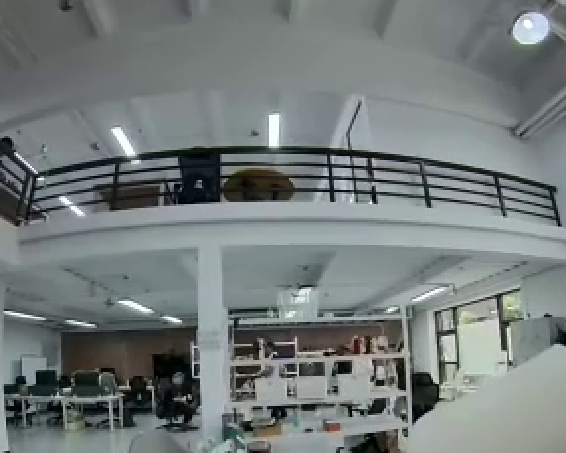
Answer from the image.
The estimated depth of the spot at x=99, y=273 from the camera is 4.38 m.
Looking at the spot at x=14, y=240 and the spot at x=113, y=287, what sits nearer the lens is the spot at x=14, y=240.
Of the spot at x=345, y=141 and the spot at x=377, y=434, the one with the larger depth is the spot at x=345, y=141.
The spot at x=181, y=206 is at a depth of 3.23 m.
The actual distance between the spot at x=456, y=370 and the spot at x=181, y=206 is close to 6.28 m.
